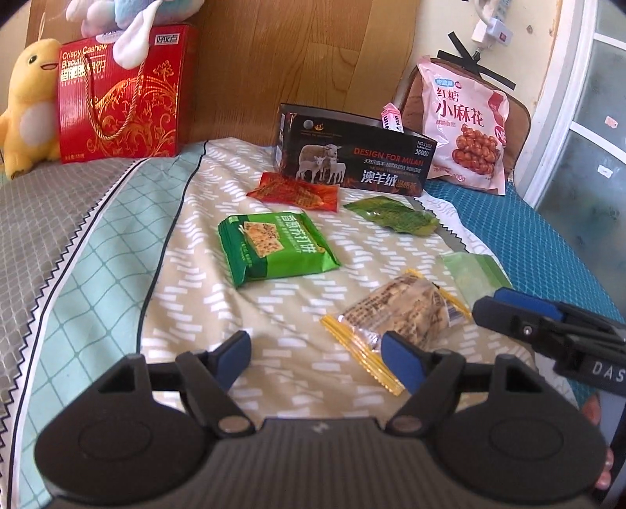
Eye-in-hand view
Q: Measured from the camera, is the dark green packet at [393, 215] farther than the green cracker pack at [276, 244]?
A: Yes
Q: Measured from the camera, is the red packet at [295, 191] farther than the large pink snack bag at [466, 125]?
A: No
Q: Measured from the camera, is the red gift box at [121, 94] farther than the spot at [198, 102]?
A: No
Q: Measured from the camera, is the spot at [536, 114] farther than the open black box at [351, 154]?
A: Yes
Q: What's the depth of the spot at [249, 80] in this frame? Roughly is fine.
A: The spot at [249, 80] sits about 40 cm away.
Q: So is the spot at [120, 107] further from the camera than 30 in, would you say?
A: No
